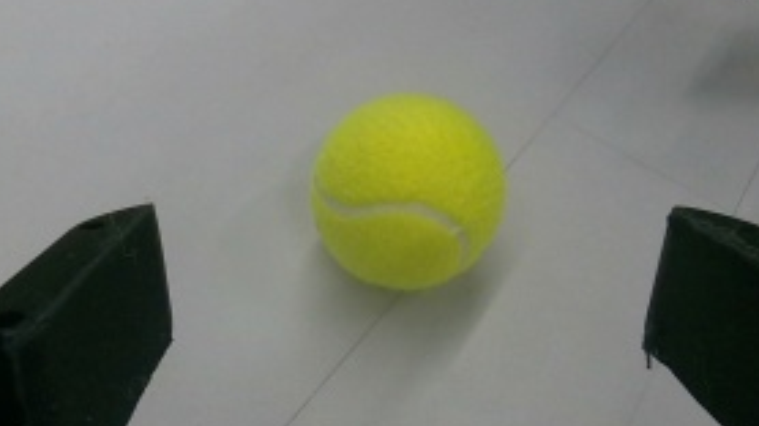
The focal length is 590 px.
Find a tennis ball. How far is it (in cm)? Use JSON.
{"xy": [408, 167], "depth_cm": 17.6}
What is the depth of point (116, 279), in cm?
8.3
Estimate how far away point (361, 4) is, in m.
0.318
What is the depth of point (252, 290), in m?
0.217
